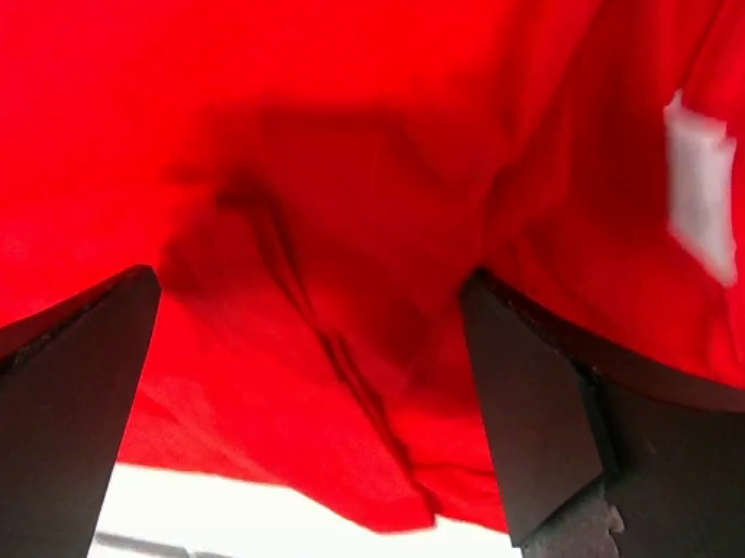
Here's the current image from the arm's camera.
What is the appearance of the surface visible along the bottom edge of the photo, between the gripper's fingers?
The surface visible there is bright white.

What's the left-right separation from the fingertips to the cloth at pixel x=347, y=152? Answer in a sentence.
The left-right offset of the cloth at pixel x=347, y=152 with respect to the end effector is 0.010 meters right.

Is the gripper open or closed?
The gripper is open, as its fingers are clearly apart.

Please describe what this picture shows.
The picture shows a close view of rumpled red fabric with a white patch at the right, with the dark fingers of a gripper at the lower left and lower right.

